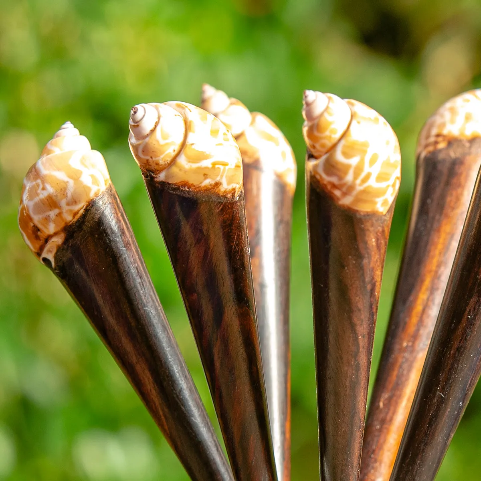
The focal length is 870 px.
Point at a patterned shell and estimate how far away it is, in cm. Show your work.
Location: (58, 190)
Edges: (33, 252), (83, 136)
Size in the image = √((83 - 33)² + (252 - 136)²) = 126 px
Physical size ≈ 2.0 cm
Distance = focal length × physical size / size in the image = 870 × 2.0 / 126 = 13.8 cm
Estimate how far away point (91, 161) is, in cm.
13.8
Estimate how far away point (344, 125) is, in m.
0.14
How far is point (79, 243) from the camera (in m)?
0.14
